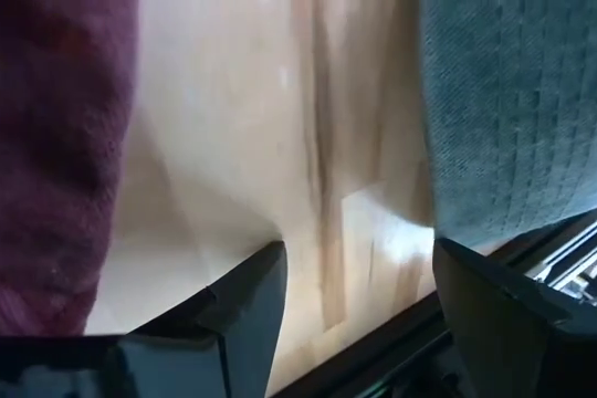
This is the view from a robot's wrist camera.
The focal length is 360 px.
the dark green hat at column 534, row 111 left-right relation to gripper - Right
shift to point the gripper at the maroon hat at column 48, row 166 - Left by 5.8 centimeters, up by 3.9 centimeters
the dark green hat at column 534, row 111 vertical offset from gripper line, tool frame - Up by 4.2 centimeters
